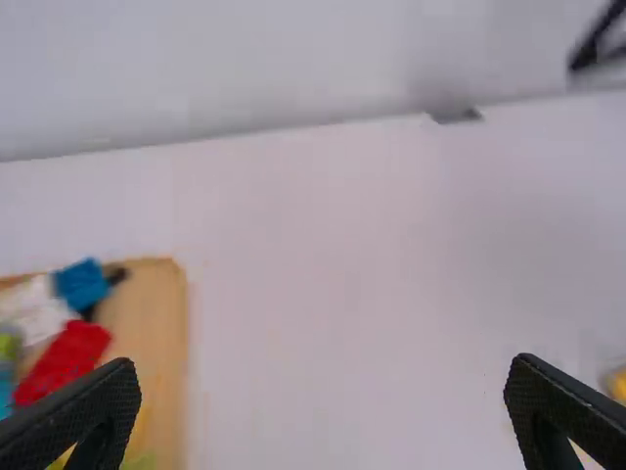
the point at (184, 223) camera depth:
39 centimeters
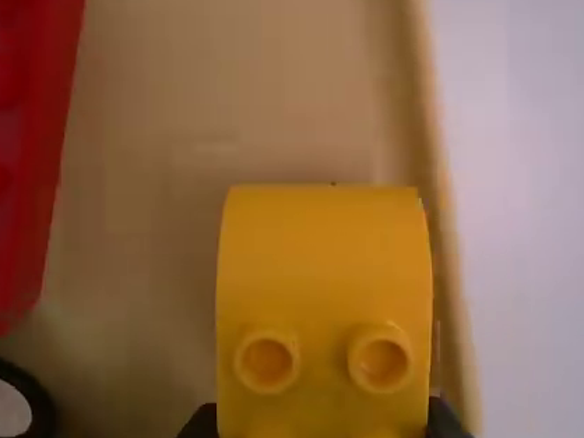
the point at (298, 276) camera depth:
8 centimeters
